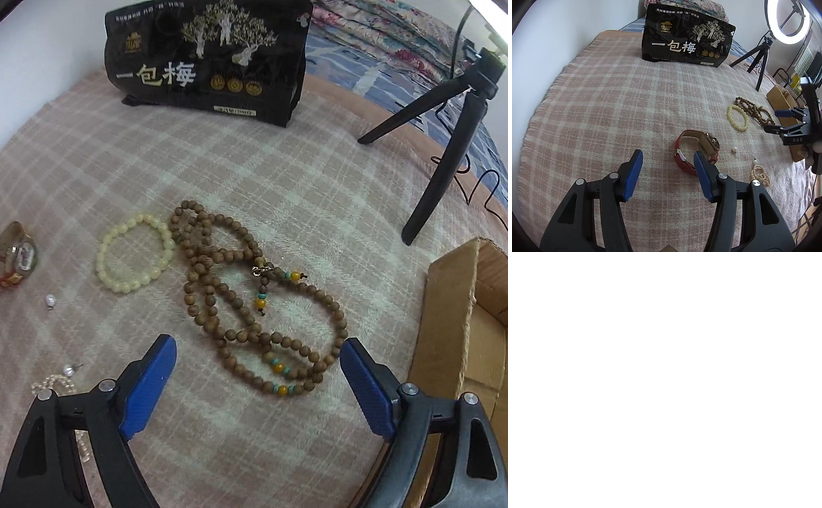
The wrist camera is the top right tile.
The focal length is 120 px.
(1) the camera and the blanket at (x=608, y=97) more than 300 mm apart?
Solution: Nope.
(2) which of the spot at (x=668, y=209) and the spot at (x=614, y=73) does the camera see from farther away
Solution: The spot at (x=614, y=73).
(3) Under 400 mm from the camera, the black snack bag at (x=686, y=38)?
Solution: Yep.
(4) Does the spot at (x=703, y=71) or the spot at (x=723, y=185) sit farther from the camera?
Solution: The spot at (x=703, y=71).
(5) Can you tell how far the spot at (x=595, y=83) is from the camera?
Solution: 189 mm.
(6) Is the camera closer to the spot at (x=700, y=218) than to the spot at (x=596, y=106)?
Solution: Yep.
